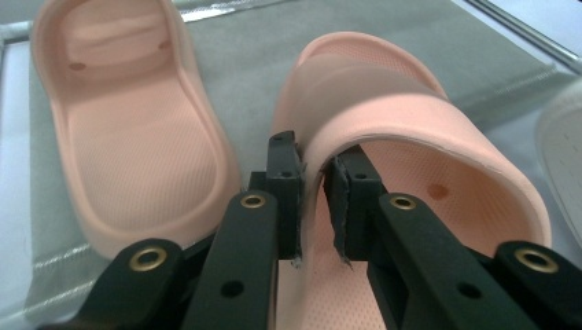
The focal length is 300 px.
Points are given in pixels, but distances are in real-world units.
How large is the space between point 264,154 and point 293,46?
0.128 metres

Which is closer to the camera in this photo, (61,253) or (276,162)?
(276,162)

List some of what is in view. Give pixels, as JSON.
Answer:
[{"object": "pink slide", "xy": [419, 129]}]

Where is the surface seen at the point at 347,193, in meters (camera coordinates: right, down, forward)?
(0.016, 0.008, 0.083)

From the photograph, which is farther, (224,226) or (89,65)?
(89,65)

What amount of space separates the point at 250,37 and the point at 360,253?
0.251m

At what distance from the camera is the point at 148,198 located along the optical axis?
0.148 metres

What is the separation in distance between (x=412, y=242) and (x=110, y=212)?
0.139 metres

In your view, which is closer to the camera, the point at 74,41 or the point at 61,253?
the point at 61,253

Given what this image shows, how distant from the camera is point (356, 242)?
3.36 inches

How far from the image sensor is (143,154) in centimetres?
16.2

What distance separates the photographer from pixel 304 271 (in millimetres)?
98

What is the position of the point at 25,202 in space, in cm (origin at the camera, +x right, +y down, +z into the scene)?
(-16.0, 2.3, 17.8)

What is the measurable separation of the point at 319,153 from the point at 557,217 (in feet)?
0.627

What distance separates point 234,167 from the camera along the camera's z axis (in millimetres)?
173

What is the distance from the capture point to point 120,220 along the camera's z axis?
0.465 ft

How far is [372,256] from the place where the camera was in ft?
0.270

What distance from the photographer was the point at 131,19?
0.218 meters
